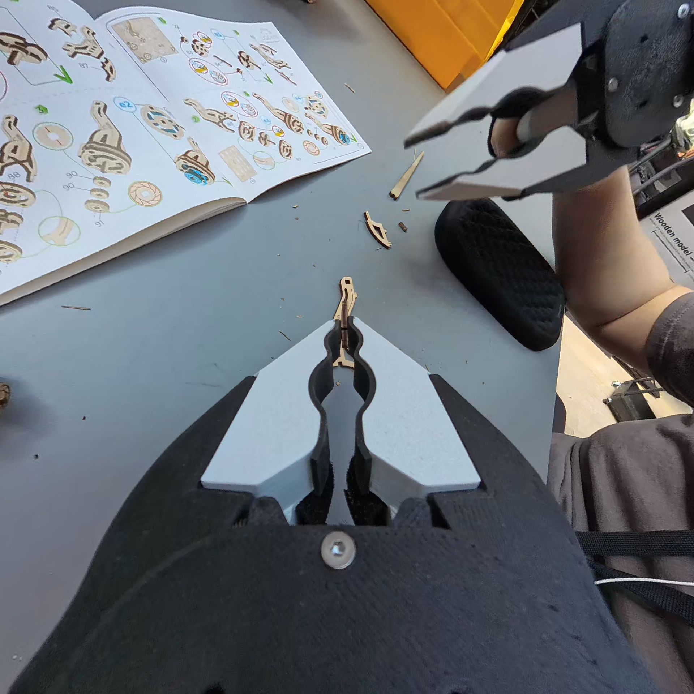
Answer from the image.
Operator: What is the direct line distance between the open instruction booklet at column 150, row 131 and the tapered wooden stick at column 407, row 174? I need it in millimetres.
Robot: I get 219 millimeters.
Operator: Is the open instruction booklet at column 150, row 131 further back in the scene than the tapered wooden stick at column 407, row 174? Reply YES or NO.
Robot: NO
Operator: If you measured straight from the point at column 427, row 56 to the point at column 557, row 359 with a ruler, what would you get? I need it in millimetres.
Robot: approx 411 millimeters
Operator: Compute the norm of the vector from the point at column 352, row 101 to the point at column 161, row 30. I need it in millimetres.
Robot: The distance is about 162 millimeters.
